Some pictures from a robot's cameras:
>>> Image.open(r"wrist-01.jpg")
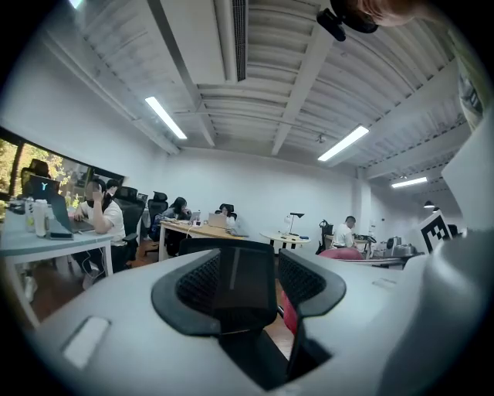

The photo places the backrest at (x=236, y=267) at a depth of 0.52 meters.
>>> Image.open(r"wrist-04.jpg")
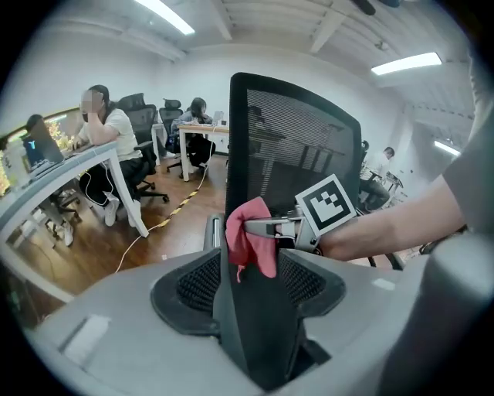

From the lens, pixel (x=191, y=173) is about 1.76 meters away.
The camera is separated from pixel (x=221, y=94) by 1.99 meters.
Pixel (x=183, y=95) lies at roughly 2.02 meters from the camera.
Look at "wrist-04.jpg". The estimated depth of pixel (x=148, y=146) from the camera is 0.71 meters.
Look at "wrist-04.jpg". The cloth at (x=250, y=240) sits 0.23 meters from the camera.
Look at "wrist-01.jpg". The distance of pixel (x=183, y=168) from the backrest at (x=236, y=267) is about 3.25 meters.
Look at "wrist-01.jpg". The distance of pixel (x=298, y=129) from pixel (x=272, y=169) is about 1.16 meters.
